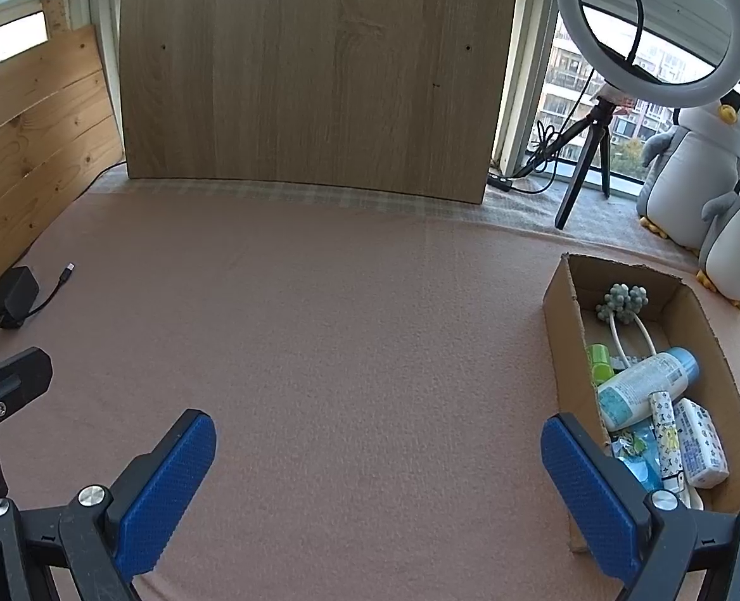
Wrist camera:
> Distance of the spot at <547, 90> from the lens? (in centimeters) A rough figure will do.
50
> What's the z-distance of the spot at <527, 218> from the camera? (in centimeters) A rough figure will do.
49
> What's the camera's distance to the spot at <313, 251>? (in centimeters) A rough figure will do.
42
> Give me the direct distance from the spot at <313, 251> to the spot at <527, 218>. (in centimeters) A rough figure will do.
29
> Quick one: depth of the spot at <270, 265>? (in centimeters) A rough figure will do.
40
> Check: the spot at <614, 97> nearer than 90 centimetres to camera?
yes
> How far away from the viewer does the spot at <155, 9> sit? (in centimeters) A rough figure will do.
38
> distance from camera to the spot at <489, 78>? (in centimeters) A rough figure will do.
41
